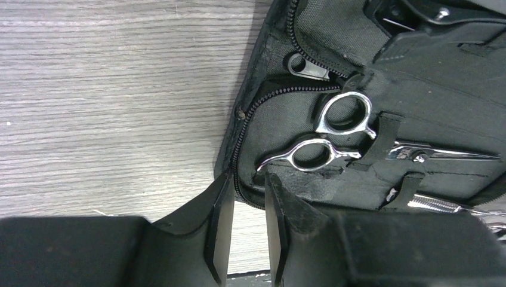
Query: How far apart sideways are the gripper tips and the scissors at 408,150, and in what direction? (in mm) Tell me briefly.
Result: Should be 98 millimetres to the right.
